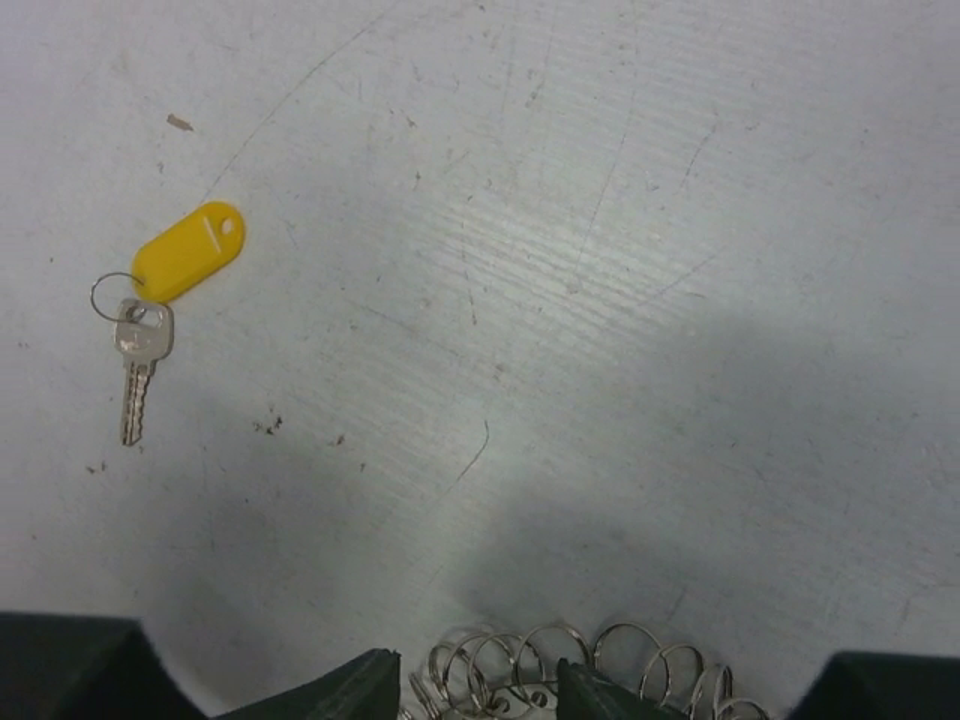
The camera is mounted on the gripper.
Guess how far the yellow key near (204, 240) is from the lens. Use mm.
roughly 187 millimeters

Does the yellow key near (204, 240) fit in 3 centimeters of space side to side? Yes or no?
yes

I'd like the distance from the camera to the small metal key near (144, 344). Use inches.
roughly 7.8 inches

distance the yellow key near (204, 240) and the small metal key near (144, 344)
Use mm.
roughly 43 millimeters

